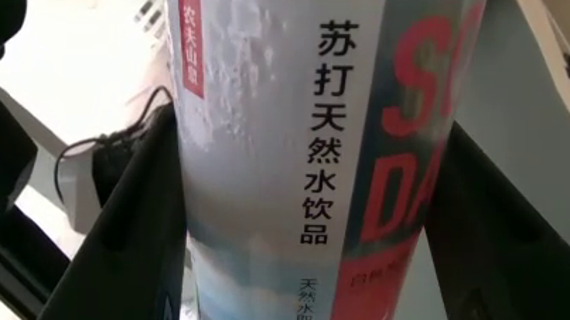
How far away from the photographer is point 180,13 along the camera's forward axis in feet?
0.243

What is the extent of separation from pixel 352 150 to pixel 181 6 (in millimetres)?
36

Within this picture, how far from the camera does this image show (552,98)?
1675mm

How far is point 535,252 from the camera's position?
7.8cm

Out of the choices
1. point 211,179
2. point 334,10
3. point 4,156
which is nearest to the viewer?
point 334,10

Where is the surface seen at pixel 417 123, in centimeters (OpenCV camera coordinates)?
(2.2, -0.6, 8.0)

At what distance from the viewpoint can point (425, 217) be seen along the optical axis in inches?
3.96

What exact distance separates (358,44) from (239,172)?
0.097ft

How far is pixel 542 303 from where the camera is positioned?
0.233 ft

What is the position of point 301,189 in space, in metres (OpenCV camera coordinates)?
(0.003, 0.005, 0.080)

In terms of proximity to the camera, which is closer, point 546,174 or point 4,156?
point 4,156

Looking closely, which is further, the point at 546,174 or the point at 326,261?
the point at 546,174

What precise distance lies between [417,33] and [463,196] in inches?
1.38

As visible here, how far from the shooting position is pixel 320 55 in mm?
68

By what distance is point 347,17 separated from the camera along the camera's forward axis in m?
0.065

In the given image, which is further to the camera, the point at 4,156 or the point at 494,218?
the point at 4,156

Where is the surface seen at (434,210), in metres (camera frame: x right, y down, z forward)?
(0.032, 0.011, 0.103)

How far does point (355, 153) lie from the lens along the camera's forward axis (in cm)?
7.8

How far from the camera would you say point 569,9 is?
0.837 metres

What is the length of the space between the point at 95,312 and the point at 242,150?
3.3 centimetres

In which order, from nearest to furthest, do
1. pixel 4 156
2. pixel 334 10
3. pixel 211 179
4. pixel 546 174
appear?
pixel 334 10 < pixel 211 179 < pixel 4 156 < pixel 546 174
